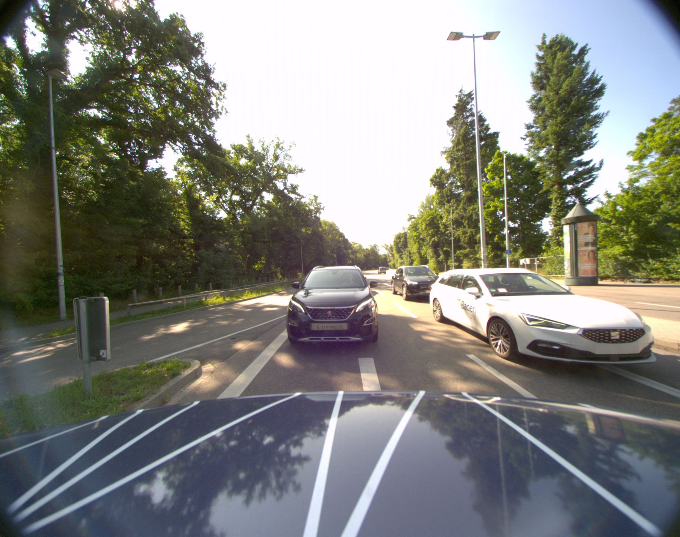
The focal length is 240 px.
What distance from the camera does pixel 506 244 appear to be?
31380mm

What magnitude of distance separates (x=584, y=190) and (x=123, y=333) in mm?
36770

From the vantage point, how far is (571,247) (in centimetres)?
1529

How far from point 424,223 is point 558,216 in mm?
23228

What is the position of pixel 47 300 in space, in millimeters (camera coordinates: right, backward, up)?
(-12362, -10207, -1363)

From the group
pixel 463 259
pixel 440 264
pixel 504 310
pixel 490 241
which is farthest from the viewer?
pixel 440 264

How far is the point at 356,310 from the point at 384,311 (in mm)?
4801

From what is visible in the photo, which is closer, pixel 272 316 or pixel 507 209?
pixel 272 316

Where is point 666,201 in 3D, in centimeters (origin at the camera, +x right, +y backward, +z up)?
(1977, -1448, 407)

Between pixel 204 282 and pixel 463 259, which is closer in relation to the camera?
pixel 204 282

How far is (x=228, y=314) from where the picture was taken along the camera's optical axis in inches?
403

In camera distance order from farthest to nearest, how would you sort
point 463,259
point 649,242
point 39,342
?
1. point 463,259
2. point 649,242
3. point 39,342

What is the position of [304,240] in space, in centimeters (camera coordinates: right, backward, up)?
(-561, -3813, 445)

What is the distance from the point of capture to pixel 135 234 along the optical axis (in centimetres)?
1408

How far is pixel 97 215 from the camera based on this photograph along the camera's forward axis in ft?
41.7

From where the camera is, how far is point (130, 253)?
1392 centimetres

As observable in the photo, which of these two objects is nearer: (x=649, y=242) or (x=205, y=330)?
(x=205, y=330)

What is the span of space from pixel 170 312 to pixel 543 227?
41.3 metres

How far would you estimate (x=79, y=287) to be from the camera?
41.4 ft

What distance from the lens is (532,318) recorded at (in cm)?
351

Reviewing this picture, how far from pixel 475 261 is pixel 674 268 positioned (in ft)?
76.2

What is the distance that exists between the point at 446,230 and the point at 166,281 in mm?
42933

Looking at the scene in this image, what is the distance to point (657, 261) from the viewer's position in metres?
14.9
